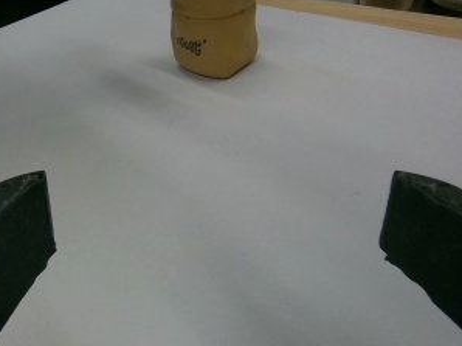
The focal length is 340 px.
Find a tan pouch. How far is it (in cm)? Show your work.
Position in the image: (214, 25)
Edges: (171, 25), (253, 25)
Span in the image = 253 − 171 = 82 px
Real span ≈ 7.5 cm
Depth = focal length × real span ÷ span in the image = 340 × 7.5 ÷ 82 = 31.1 cm
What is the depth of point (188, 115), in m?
0.285
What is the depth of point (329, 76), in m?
0.293
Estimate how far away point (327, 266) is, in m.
0.167
